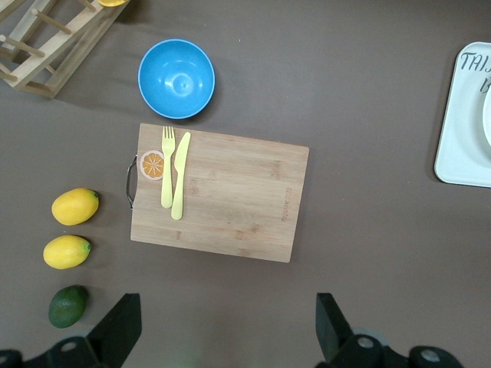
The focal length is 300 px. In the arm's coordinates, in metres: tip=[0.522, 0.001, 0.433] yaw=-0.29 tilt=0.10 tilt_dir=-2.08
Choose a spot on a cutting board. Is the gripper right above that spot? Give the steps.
Cutting board: at (244, 182)
Where the gripper would land: (247, 179)
Offset right in the image: about -0.006 m
Offset up in the image: about -0.006 m
Image right, in the arm's axes = (cos(yaw), sin(yaw)) = (cos(-0.29), sin(-0.29)) = (0.958, -0.286)
Image up, in the arm's axes = (-sin(yaw), cos(yaw)) = (0.286, 0.958)
Move = offset right * image right + offset up * image up = -0.006 * (0.958, -0.286) + (-0.006) * (0.286, 0.958) = (-0.007, -0.004) m
Target = tip + move = (0.522, 0.001) + (-0.007, -0.004) = (0.515, -0.003) m
Length of the move = sqrt((-0.007)^2 + (-0.004)^2) = 0.008 m
Lined up (within 0.02 m)? 0.008 < 0.02, so yes
